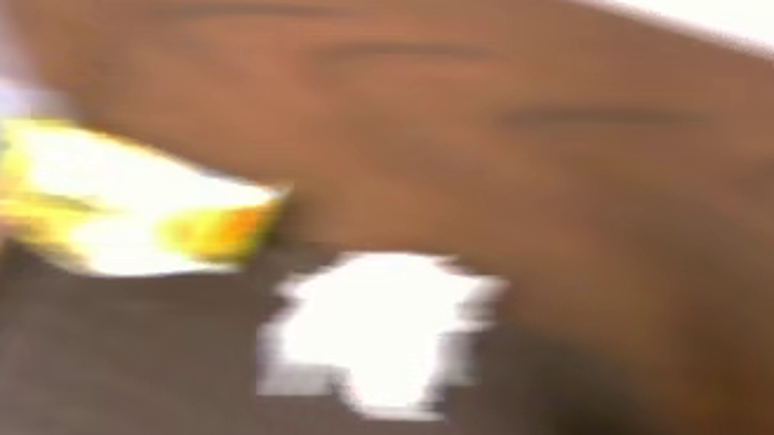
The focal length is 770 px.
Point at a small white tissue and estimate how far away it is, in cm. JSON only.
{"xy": [368, 335], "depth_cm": 33.8}
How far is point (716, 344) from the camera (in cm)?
35.3
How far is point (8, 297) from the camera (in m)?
0.340
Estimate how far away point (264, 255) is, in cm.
35.3
